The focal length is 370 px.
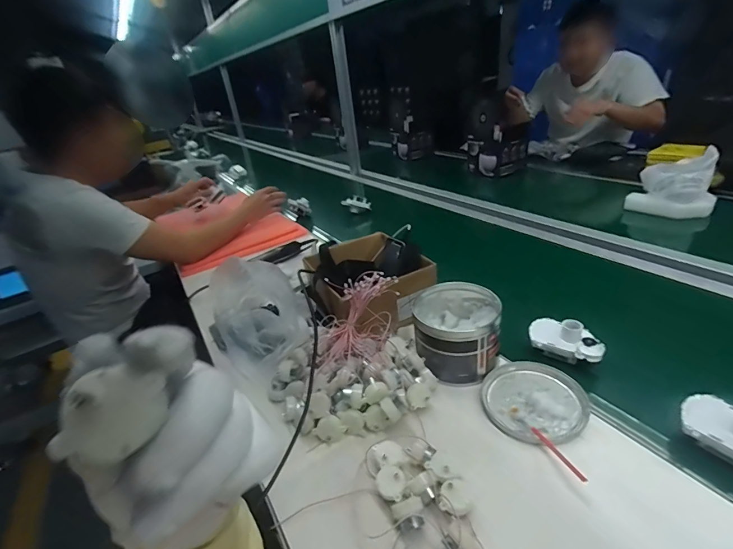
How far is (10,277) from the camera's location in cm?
114.8

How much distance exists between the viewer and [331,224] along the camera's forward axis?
173.1 cm

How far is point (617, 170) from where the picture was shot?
1293 mm

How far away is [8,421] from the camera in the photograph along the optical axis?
1.33 m

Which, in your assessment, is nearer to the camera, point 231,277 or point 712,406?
point 712,406

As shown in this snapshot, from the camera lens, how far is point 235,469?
0.16 metres

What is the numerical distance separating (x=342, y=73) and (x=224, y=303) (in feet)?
4.14

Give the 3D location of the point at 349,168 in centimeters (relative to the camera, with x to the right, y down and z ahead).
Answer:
(-8.5, -51.2, 178.9)

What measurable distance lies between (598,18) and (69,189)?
1823 millimetres

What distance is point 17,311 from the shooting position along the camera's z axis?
46.63 inches

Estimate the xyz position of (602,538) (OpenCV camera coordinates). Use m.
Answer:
(0.237, 0.265, 0.373)

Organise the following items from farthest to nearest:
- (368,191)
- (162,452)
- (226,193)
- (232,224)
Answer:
(368,191)
(226,193)
(232,224)
(162,452)

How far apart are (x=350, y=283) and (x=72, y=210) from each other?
77.0 cm

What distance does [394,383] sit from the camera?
51.8 cm

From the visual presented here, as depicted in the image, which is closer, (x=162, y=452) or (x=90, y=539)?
(x=162, y=452)

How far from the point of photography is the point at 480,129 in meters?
1.44

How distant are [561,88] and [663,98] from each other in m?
0.42

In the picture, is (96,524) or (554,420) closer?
(554,420)

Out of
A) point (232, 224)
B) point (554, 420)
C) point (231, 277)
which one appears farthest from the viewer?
point (232, 224)

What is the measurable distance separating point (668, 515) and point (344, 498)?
338 mm

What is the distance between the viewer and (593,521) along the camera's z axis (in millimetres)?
386

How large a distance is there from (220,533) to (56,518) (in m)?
1.64

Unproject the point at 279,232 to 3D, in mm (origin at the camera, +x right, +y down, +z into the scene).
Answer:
(-271, -130, 1156)
